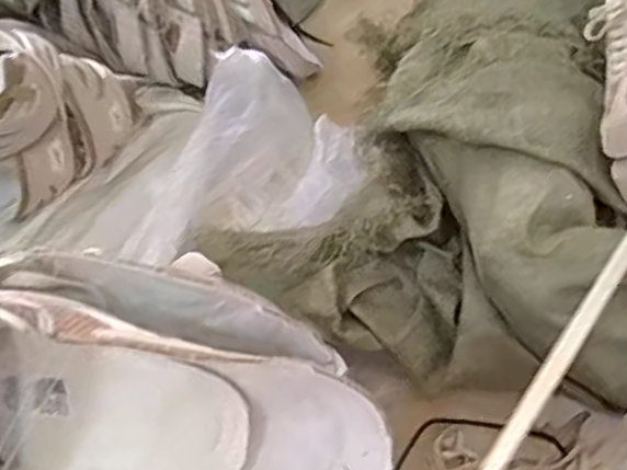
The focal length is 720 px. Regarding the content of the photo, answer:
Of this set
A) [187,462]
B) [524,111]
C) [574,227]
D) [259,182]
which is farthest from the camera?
[259,182]

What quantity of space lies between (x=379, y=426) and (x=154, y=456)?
123mm

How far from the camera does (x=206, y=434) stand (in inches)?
14.88

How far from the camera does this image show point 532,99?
738 millimetres

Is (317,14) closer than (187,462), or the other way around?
(187,462)

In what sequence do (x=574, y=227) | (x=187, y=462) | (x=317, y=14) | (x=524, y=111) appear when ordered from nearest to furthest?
(x=187, y=462) → (x=574, y=227) → (x=524, y=111) → (x=317, y=14)

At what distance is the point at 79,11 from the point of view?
3.381 feet

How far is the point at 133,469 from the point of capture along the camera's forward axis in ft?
1.268

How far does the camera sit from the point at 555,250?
0.641m

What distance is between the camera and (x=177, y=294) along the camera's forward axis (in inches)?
15.43

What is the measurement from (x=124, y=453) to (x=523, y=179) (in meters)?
0.466

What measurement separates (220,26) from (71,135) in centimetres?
25.6

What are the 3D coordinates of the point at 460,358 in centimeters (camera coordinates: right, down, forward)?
(15.8, 13.2, 78.3)

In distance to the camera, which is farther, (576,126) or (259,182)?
(259,182)

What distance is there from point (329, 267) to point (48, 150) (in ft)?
1.249

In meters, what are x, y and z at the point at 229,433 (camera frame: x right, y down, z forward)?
(-0.043, 0.101, 0.376)

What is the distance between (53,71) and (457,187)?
49.1 cm

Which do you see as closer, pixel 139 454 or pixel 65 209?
pixel 139 454

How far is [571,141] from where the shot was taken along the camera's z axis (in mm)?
704

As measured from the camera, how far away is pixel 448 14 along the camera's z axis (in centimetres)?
93.0

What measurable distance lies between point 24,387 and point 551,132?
538 millimetres

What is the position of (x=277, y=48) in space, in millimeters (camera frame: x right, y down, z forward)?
(-50, -260, 1001)

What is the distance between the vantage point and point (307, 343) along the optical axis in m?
0.392
